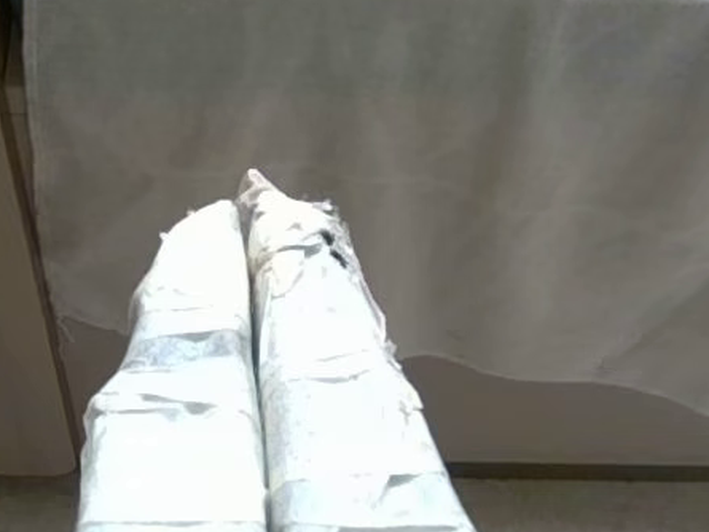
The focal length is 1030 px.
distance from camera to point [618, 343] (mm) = 548
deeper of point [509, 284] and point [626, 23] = point [509, 284]
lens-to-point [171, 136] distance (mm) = 388
